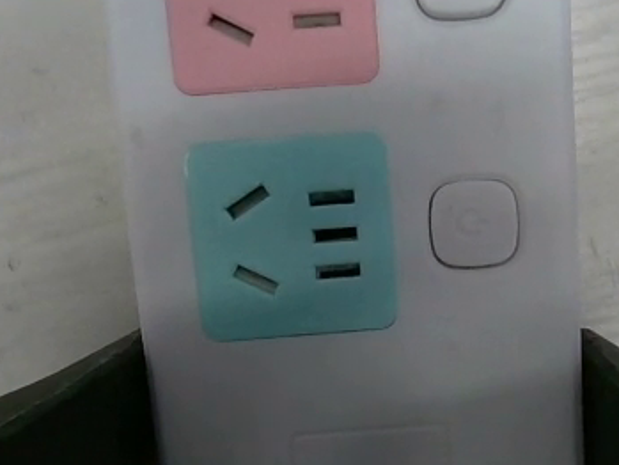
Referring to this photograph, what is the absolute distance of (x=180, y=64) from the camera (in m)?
0.122

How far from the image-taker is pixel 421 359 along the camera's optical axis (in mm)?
122

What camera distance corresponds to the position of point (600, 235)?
0.477 ft

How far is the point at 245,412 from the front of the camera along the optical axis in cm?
12.7

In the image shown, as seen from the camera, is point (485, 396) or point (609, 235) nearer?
point (485, 396)

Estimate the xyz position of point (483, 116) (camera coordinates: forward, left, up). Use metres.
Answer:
(0.117, -0.030, 0.020)

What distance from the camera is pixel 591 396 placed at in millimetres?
120

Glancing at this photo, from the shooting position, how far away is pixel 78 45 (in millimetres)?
153

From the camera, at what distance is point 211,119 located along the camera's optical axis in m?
0.122

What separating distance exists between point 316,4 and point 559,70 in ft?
0.139

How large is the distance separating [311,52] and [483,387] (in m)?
0.066

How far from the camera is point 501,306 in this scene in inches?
4.70

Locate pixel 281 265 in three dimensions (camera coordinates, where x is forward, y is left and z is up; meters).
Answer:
(0.123, 0.005, -0.006)

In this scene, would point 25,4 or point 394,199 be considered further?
point 25,4

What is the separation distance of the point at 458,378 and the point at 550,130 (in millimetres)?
47

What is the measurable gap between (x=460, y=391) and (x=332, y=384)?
23 millimetres

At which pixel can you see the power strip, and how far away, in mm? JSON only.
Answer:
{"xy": [346, 187], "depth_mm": 120}

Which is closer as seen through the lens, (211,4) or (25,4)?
(211,4)
